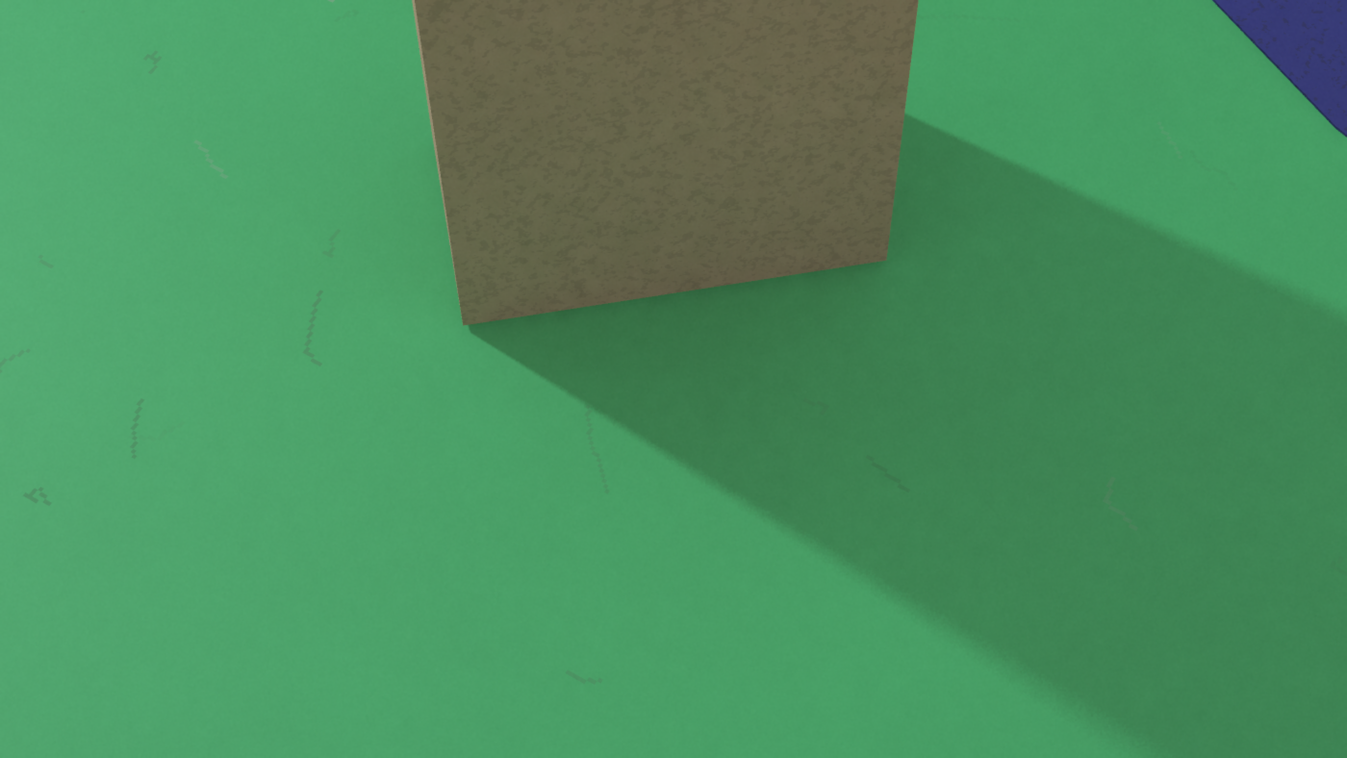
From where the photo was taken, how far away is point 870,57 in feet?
1.181

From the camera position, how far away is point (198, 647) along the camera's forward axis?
37.0cm

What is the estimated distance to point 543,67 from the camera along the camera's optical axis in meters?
0.348

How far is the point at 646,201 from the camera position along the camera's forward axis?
381mm

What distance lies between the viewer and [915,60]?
0.433 meters

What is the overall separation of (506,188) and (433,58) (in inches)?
1.37

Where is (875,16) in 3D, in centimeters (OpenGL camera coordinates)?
(3.0, 5.4, -35.2)

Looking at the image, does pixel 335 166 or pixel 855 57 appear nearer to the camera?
pixel 855 57

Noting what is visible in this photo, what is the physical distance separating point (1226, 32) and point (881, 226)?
0.281 feet

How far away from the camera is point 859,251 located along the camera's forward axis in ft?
1.326

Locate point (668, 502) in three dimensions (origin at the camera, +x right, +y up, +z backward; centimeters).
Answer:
(-0.1, -2.0, -38.4)

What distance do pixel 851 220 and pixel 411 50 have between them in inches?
3.70

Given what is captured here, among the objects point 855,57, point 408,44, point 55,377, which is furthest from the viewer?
point 408,44

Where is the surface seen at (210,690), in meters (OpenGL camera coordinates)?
(-0.072, -0.049, -0.366)

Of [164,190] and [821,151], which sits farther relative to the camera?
[164,190]

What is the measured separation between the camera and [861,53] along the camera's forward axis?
35.9cm

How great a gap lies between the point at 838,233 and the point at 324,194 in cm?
9.2

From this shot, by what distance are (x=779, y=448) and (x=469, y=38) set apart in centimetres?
9.1

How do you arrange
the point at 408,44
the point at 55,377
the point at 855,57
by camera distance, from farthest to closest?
the point at 408,44, the point at 55,377, the point at 855,57

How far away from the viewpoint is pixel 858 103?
0.369m

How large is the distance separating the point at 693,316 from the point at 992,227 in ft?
0.183

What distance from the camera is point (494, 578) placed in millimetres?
377
